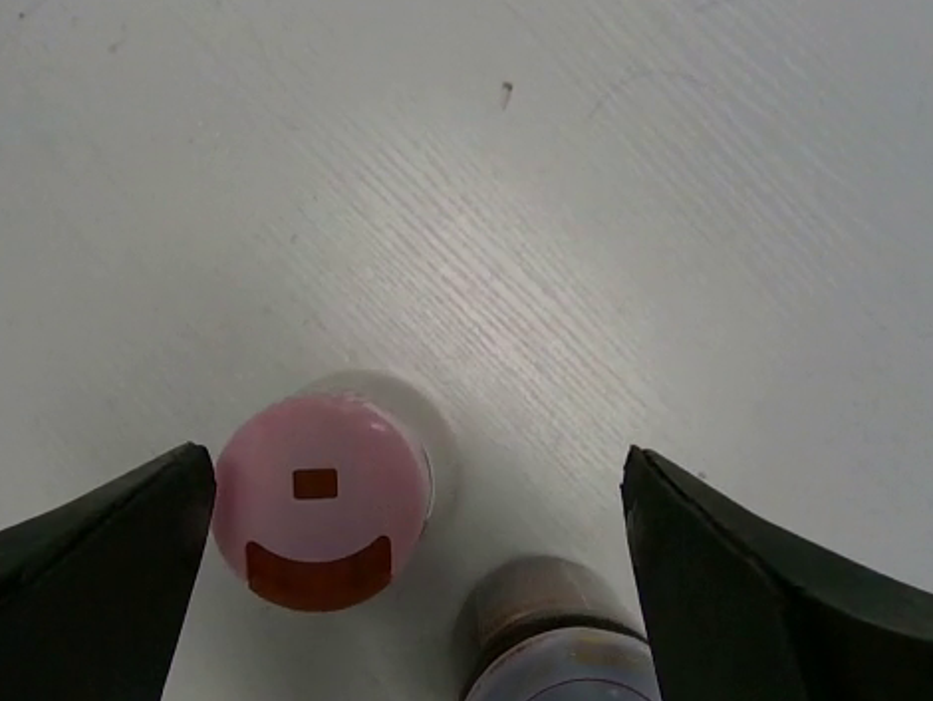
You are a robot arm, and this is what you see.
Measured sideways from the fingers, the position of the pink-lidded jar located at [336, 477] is 2 centimetres left.
